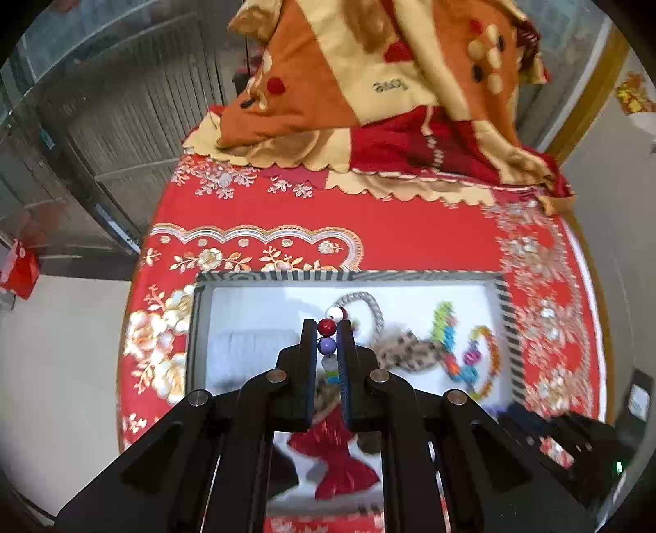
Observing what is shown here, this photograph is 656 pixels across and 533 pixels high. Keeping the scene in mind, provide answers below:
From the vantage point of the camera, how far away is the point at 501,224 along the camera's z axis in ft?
1.053

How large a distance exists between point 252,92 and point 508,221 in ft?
1.553

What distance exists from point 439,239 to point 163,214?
14.02 inches

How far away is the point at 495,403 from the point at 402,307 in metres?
0.166

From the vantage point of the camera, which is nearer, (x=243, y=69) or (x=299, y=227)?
(x=299, y=227)

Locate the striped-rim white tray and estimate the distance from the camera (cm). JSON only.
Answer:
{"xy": [270, 276], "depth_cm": 23.2}

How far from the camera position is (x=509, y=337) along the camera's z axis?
0.219 meters

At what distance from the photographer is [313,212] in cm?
29.9

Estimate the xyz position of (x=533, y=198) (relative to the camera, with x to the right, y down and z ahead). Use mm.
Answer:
(413, -138, 359)

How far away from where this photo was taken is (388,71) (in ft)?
0.993

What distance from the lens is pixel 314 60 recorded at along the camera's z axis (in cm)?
27.6

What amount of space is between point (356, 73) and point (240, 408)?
41.8cm

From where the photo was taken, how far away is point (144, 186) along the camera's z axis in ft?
2.355

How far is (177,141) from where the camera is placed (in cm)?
57.3

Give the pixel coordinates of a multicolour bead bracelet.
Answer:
[326,325]

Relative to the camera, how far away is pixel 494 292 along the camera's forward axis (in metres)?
0.250

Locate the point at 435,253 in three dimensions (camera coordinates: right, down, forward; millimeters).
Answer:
(135, -18, 288)

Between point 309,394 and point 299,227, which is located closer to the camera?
point 309,394

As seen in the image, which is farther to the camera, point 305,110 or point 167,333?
point 305,110
